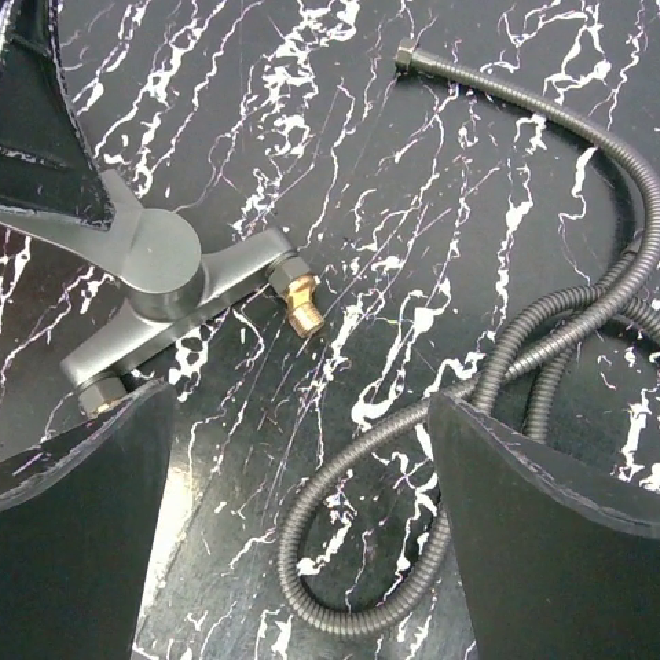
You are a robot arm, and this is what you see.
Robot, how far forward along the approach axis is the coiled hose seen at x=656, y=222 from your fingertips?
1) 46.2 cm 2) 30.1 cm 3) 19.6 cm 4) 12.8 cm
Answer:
3
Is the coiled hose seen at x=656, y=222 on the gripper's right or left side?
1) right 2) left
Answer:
1
